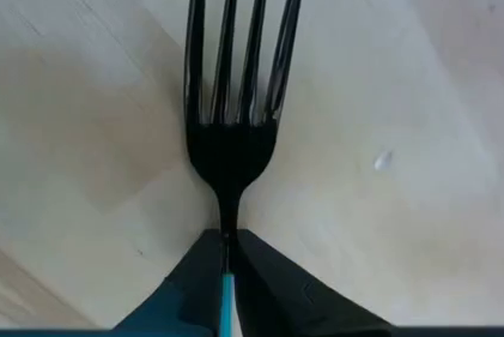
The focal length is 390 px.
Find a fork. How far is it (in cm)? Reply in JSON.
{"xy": [230, 138], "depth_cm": 9.3}
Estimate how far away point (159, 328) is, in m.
0.058
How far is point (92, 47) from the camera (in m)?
0.083
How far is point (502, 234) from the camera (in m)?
0.107
